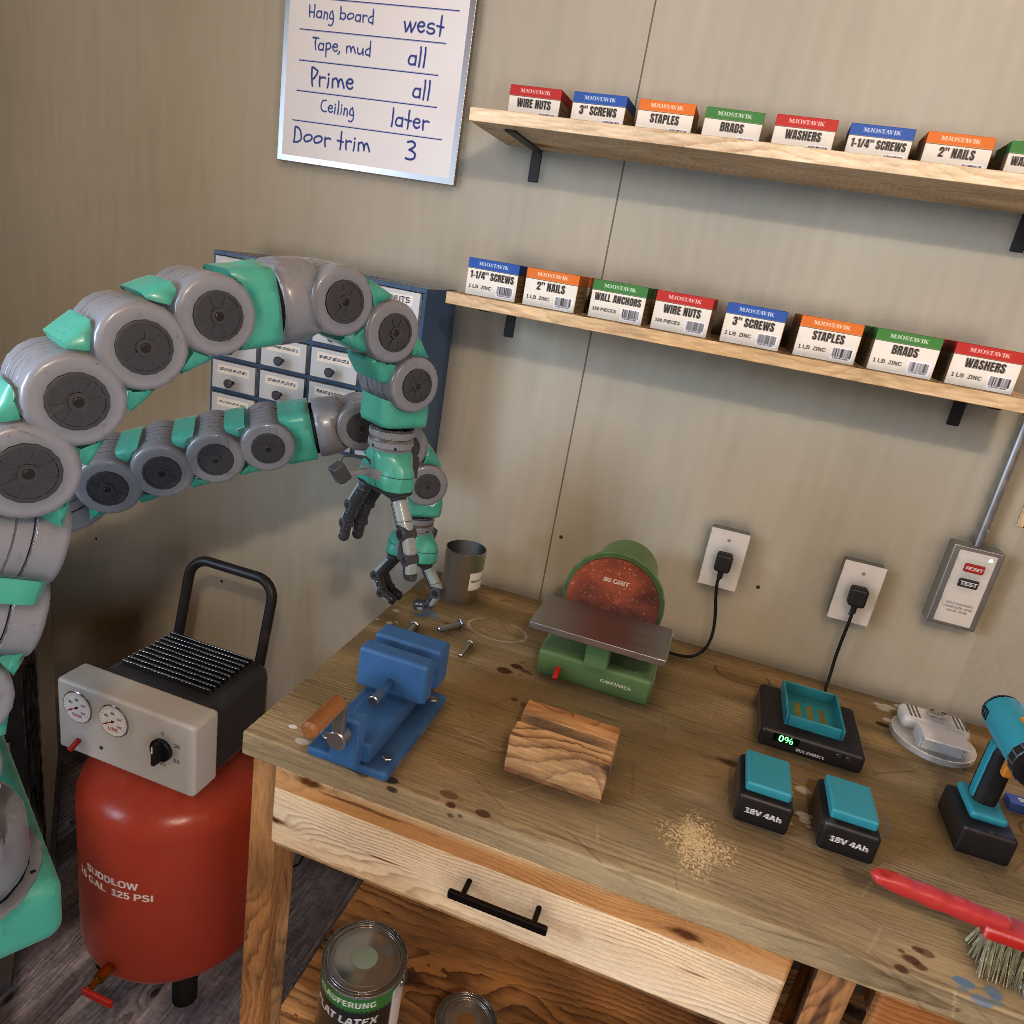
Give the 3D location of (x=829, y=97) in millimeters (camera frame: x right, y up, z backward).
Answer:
(507, 662, -1157)

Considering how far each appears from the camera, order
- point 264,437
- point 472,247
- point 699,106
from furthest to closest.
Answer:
point 472,247, point 699,106, point 264,437

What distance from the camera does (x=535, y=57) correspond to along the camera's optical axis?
4.160ft

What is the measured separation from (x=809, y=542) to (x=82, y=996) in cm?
173.4

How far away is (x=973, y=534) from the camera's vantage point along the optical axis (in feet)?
4.147

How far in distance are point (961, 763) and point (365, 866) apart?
3.174ft

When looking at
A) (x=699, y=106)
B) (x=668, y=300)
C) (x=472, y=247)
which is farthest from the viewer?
(x=472, y=247)

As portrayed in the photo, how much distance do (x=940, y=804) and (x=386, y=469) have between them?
3.114ft

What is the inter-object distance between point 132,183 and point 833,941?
6.064 ft

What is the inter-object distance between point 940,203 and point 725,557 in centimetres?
67.1

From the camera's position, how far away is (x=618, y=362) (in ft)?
4.480

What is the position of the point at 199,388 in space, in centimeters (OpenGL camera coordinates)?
(-71.7, 28.3, -166.1)

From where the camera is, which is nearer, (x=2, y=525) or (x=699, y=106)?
(x=2, y=525)

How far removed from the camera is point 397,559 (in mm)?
1258

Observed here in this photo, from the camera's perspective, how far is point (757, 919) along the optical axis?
838mm

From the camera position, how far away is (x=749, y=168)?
1135mm

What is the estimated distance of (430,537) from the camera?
4.068ft

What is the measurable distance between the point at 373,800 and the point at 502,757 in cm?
18.9

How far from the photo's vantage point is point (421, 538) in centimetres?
122.7

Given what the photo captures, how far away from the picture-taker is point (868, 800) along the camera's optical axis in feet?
3.223

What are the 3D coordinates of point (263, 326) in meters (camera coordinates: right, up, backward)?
(-0.257, 0.192, -0.748)

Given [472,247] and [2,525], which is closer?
[2,525]

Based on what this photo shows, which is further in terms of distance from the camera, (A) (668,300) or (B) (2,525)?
(A) (668,300)
